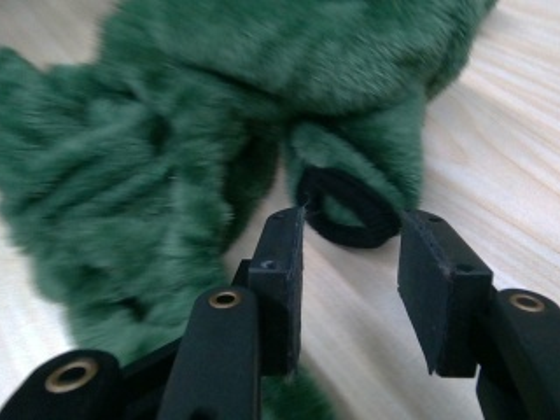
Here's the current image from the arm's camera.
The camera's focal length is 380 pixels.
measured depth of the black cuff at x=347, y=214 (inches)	5.2
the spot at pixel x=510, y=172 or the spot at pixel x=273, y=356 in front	spot at pixel x=273, y=356
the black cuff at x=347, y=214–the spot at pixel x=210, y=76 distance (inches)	2.6
